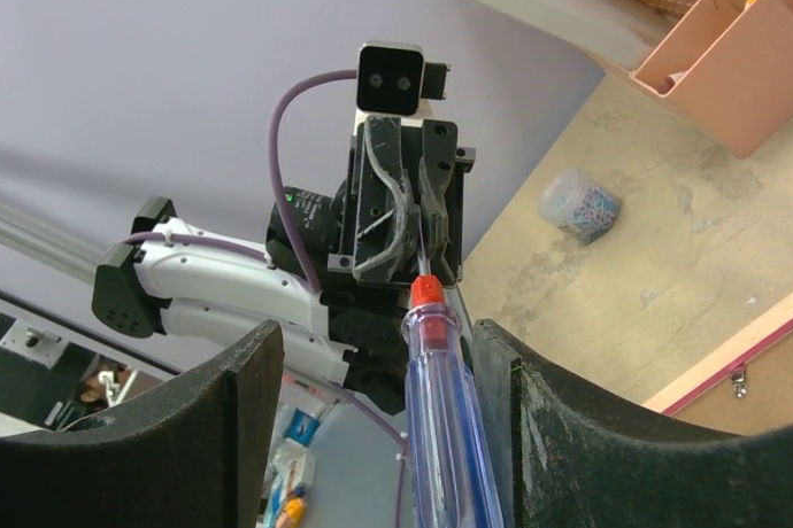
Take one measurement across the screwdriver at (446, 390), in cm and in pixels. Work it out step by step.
Physical size ≈ 1.9 cm
Edge pixels: (406, 397), (473, 386)
Size in the image = sqrt((473 - 406)^2 + (397 - 386)^2) = 68 px
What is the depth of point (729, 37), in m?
0.332
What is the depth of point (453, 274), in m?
0.289
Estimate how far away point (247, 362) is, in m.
0.108
